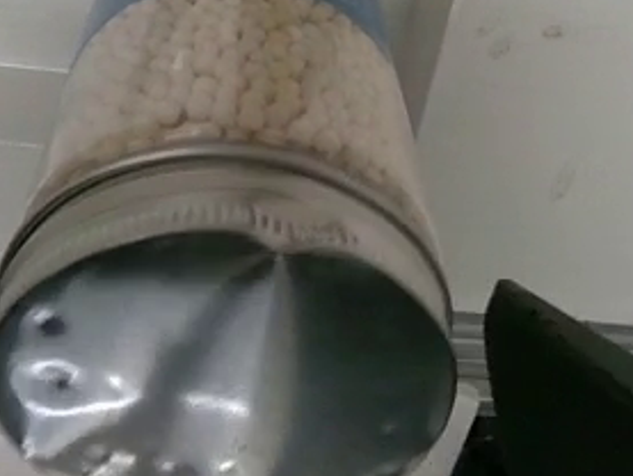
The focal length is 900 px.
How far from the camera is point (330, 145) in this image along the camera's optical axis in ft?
0.348

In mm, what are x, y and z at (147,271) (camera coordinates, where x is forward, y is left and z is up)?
(95, 18, -3)

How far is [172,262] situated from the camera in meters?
0.094

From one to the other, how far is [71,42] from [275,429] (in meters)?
0.163

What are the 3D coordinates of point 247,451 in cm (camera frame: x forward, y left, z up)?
(11.2, 0.9, -2.6)

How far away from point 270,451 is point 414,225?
33 mm

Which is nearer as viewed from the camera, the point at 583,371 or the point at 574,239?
the point at 583,371

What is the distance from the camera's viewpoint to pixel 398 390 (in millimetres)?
108

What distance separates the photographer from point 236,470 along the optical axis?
11.4cm

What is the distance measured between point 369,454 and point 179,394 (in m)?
0.026

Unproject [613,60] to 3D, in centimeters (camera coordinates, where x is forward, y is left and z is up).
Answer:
(25.6, -8.4, 5.0)

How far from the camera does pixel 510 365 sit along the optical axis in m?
0.141

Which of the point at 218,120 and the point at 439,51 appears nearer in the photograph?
the point at 218,120

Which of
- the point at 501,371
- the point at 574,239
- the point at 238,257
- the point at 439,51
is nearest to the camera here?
the point at 238,257

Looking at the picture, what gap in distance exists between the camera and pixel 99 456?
0.365ft

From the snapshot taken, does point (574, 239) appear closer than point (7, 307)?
No

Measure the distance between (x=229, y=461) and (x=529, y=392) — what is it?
46 mm

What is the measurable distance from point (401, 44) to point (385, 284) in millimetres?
162

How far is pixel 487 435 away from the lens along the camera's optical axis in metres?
0.354

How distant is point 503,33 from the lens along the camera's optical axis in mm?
249

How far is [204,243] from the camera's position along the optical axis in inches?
3.67

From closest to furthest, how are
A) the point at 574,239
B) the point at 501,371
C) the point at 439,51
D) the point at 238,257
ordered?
the point at 238,257, the point at 501,371, the point at 439,51, the point at 574,239
